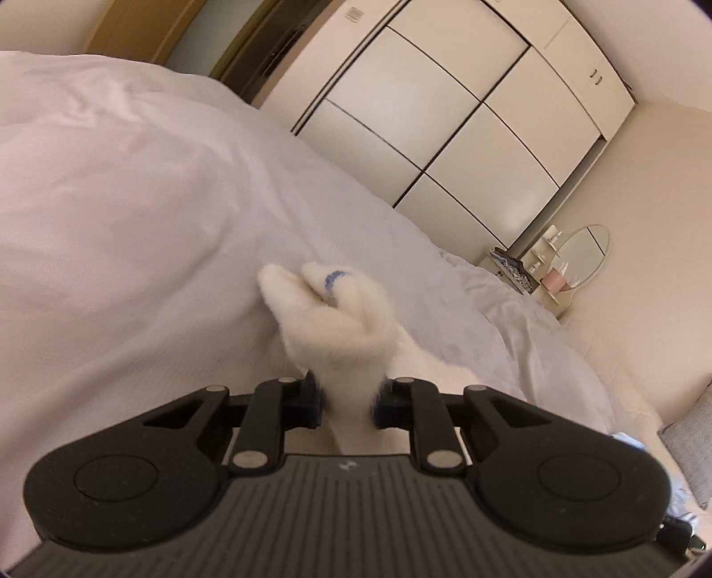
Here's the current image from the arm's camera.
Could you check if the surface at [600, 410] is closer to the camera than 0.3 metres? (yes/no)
No

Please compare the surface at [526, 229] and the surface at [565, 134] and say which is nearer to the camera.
surface at [565, 134]

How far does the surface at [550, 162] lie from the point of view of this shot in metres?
1.97

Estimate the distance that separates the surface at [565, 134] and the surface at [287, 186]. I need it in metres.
2.38

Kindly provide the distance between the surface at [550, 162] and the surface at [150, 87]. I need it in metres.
2.46

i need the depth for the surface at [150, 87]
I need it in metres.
0.45

